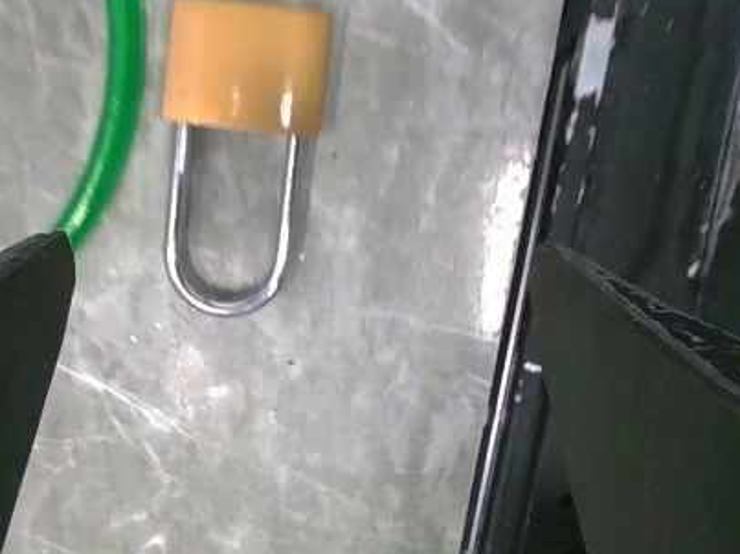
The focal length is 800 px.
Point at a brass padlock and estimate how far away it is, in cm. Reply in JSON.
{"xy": [246, 44], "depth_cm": 27.5}
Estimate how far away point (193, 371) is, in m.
0.301
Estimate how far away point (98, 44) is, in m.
0.289
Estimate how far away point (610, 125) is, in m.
0.299
